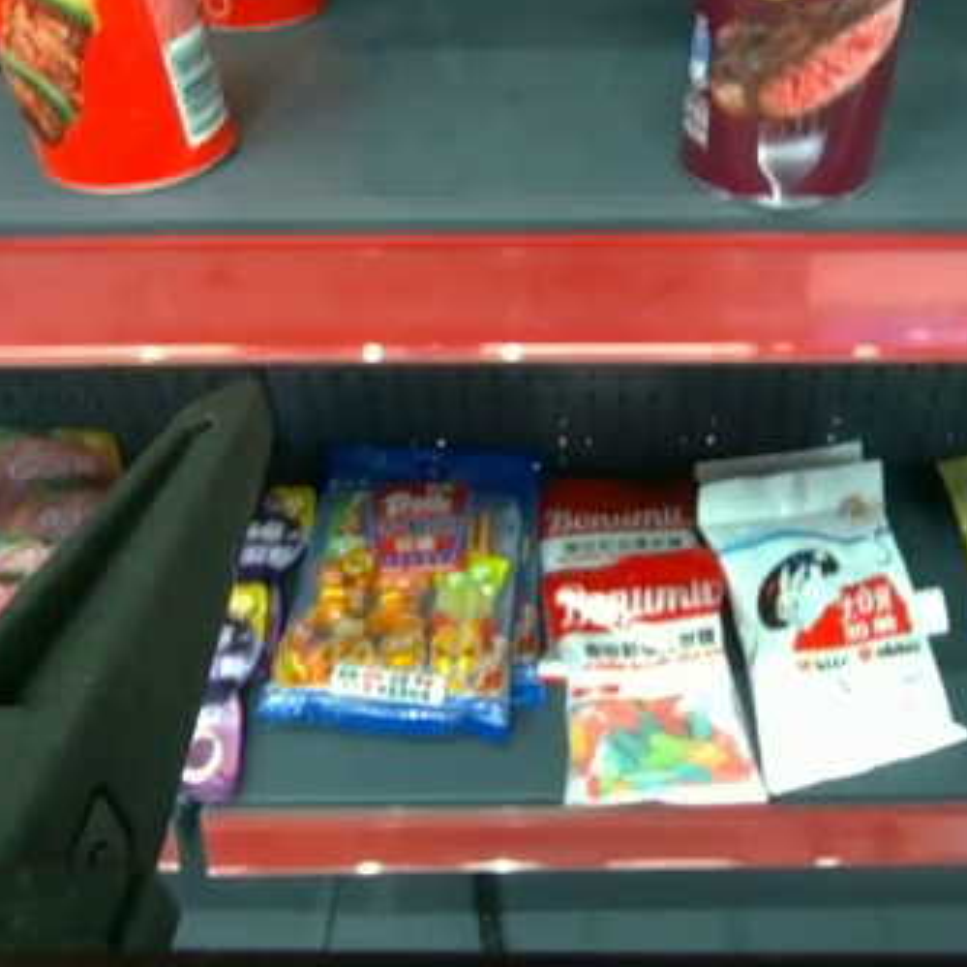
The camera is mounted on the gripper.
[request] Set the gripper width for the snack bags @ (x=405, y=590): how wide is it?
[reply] 0.165 meters
